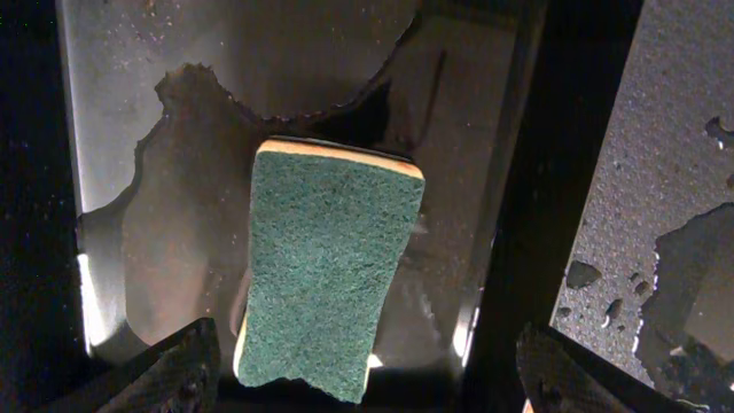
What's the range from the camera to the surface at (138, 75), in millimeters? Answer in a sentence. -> The surface at (138, 75) has a depth from the camera of 133 mm.
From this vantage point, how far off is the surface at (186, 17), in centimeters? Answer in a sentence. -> The surface at (186, 17) lies at roughly 13.0 cm from the camera.
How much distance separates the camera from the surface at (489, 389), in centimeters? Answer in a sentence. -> The surface at (489, 389) lies at roughly 16.3 cm from the camera.
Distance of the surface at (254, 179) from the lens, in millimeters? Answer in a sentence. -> Along the camera's viewing axis, the surface at (254, 179) is 118 mm out.
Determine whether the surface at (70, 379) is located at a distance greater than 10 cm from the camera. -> yes
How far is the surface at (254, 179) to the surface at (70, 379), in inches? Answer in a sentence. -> A straight line from the surface at (254, 179) to the surface at (70, 379) would be 5.0 in long.
